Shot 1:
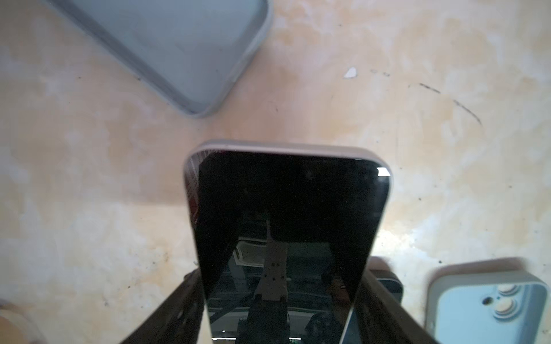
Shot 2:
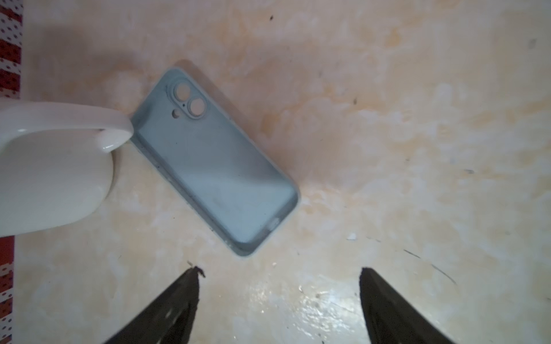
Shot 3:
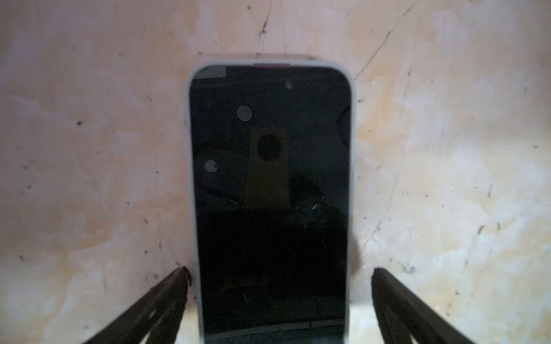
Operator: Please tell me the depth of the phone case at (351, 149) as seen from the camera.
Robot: 0.095 metres.
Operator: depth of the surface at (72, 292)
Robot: 0.097 metres.
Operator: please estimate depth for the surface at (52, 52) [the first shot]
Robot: 0.106 metres.
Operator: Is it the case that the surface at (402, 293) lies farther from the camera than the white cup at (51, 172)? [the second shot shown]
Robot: Yes.
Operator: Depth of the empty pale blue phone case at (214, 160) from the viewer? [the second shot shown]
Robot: 0.165 metres.
